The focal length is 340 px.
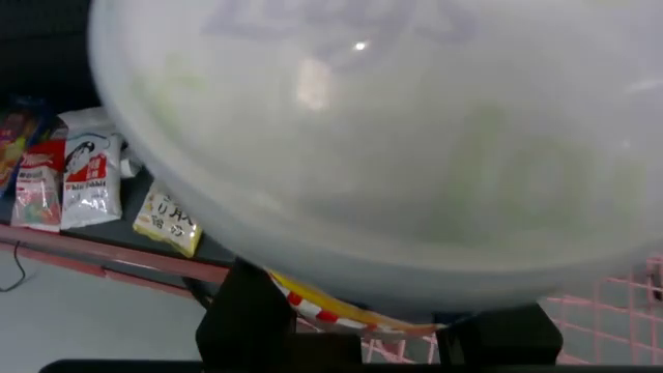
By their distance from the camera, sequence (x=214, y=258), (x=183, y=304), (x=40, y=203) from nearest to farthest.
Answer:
(x=214, y=258) → (x=40, y=203) → (x=183, y=304)

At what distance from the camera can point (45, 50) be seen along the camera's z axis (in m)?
0.61

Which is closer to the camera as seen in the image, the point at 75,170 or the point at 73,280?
the point at 75,170

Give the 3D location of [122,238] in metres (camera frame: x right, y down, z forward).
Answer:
(-0.341, 0.088, 0.567)

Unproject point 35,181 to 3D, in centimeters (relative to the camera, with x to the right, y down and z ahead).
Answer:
(-54.7, -0.6, 64.3)

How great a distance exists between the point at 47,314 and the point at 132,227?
96.7cm

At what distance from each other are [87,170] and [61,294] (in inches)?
34.66

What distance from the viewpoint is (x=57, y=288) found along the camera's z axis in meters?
1.21

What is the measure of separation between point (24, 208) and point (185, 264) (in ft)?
1.26

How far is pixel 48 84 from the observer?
70.5 centimetres

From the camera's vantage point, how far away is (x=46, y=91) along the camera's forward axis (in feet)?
2.40

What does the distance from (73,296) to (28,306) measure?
0.20 metres

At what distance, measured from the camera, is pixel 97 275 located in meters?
1.14

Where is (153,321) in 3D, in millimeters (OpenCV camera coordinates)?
(-535, 413, 1046)

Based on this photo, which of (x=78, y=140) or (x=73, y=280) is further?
(x=73, y=280)

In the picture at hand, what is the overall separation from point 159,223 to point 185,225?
0.05 m

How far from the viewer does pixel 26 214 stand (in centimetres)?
64.7

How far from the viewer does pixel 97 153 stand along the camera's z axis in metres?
0.60

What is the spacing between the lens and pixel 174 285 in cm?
100.6

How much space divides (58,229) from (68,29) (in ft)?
1.12

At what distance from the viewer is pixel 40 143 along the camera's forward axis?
2.225 feet

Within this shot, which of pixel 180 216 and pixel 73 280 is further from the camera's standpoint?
pixel 73 280

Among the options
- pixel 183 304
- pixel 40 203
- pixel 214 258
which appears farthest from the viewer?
pixel 183 304
